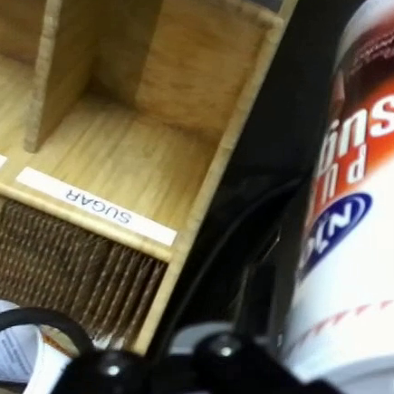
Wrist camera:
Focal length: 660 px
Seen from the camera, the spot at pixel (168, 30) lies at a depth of fifteen inches.
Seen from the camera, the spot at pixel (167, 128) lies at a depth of seventeen inches.
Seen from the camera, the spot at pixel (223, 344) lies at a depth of five inches.
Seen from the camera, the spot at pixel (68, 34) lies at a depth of fourteen inches.
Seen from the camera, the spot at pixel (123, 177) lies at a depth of fifteen inches.
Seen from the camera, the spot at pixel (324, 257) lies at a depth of six inches.
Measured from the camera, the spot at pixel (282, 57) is sixteen inches away.
